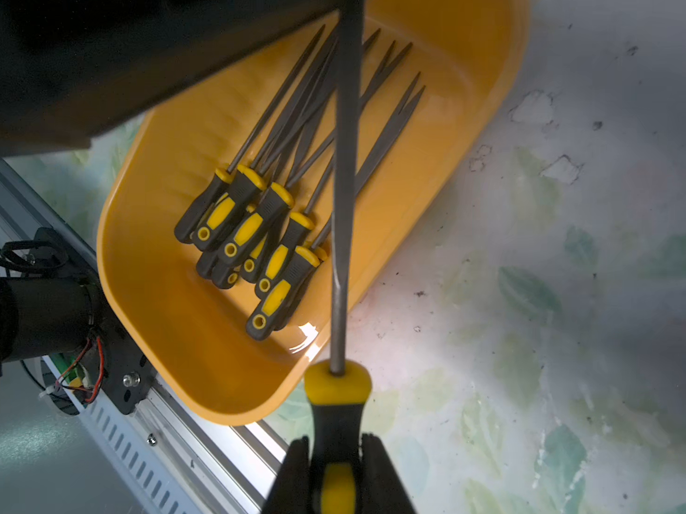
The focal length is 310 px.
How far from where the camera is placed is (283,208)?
0.204 metres

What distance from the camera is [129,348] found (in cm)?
24.7

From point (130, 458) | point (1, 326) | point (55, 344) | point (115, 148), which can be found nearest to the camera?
point (1, 326)

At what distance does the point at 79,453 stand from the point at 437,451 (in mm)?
323

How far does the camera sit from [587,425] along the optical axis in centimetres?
16.7

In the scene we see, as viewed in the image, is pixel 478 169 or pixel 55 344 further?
pixel 55 344

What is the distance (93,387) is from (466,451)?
30.2 cm

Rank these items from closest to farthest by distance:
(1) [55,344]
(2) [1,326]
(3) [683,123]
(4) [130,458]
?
(3) [683,123], (2) [1,326], (1) [55,344], (4) [130,458]

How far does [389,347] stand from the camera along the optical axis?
0.198 m

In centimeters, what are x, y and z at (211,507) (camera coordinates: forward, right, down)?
(23.0, -10.1, 18.0)

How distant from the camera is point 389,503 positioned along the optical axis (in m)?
0.066

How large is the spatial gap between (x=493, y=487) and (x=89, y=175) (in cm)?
39.4

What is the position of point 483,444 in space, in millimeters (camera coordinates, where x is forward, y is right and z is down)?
(180, 79, 99)

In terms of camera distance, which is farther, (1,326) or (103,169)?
(103,169)

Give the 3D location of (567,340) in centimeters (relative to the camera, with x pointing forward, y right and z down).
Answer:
(17.1, 11.7, 4.1)

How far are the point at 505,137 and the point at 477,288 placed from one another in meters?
0.081

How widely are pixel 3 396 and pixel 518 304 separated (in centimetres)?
50.0

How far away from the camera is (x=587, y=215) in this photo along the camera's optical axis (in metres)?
0.172

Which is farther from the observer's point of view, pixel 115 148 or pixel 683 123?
pixel 115 148

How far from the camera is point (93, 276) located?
0.862ft

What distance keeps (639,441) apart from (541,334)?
6.2 centimetres

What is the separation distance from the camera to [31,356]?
0.736ft

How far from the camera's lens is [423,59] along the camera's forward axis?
0.654 feet
